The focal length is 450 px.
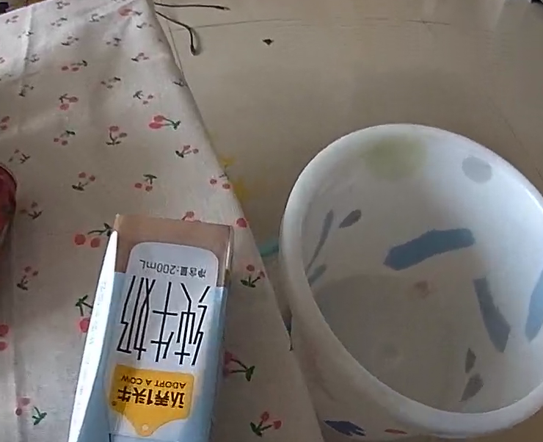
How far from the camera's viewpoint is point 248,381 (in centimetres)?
18.1

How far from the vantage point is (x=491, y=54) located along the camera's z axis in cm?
96.1

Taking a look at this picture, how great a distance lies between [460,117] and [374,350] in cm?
57.9

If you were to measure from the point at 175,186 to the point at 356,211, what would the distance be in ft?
0.496

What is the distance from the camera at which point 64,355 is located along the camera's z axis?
0.175 m

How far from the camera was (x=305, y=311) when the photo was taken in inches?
8.37

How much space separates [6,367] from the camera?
6.62 inches

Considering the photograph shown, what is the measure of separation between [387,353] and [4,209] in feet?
1.084

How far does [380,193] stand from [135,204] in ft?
0.576

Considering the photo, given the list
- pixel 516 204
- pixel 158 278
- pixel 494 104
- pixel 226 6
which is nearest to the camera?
pixel 158 278

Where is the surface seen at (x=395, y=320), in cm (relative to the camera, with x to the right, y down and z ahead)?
(11.5, 8.4, 39.6)

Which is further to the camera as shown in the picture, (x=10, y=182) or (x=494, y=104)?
(x=494, y=104)

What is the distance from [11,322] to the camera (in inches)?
7.11

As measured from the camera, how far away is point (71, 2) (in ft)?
1.147

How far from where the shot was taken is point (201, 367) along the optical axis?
0.480ft

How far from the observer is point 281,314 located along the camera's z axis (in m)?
0.205

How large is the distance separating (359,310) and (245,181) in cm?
31.0

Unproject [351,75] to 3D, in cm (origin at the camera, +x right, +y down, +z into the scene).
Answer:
(15.7, -27.6, 82.0)

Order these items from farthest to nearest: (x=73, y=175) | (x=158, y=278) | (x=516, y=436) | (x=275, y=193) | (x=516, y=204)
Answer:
(x=275, y=193) > (x=516, y=436) > (x=516, y=204) > (x=73, y=175) > (x=158, y=278)

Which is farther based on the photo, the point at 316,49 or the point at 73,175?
the point at 316,49

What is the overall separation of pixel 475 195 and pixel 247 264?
0.604 feet

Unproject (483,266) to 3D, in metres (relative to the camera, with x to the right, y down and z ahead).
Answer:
(0.167, 0.025, 0.326)

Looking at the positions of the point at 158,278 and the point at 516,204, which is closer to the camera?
the point at 158,278
